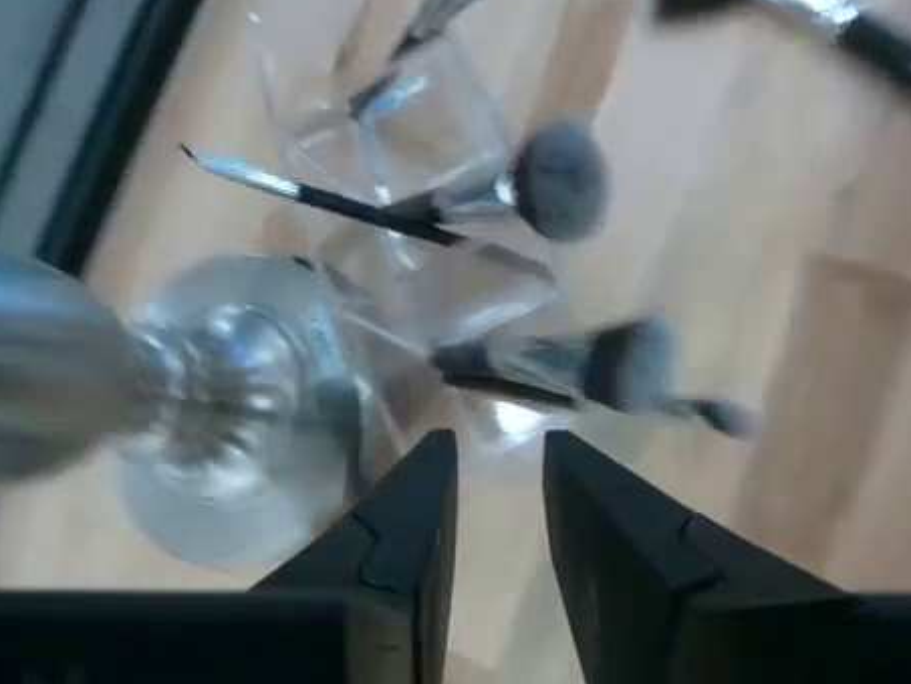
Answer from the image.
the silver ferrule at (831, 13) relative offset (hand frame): Right by 12.9 cm, then up by 9.0 cm, then forward by 16.4 cm.
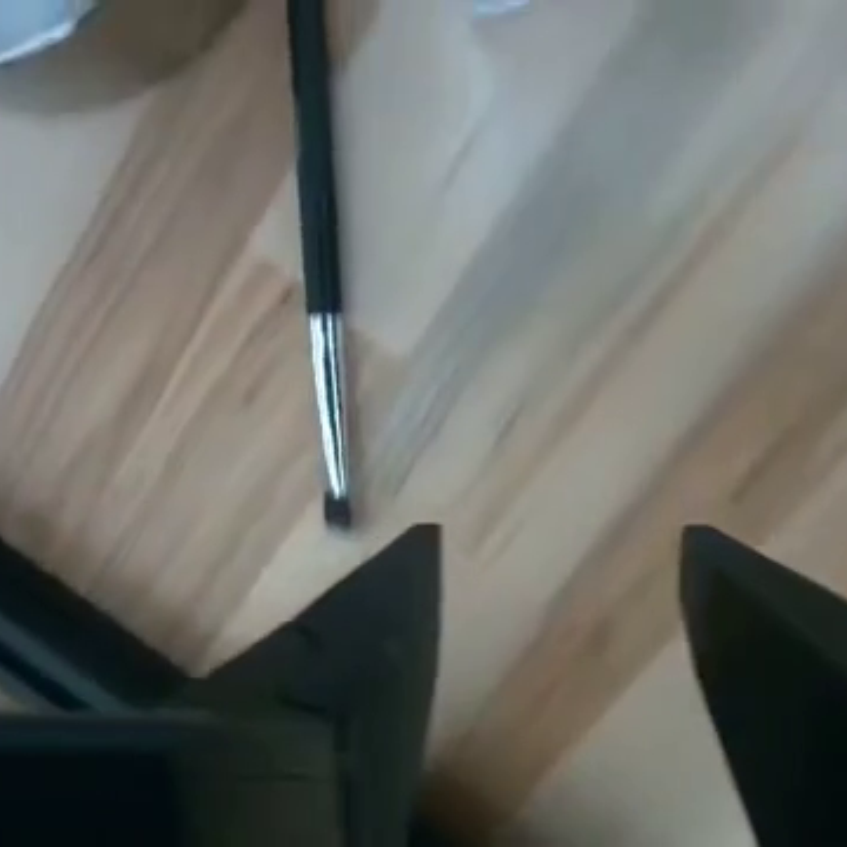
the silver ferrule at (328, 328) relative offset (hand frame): Left by 4.8 cm, then up by 1.9 cm, then forward by 6.9 cm.
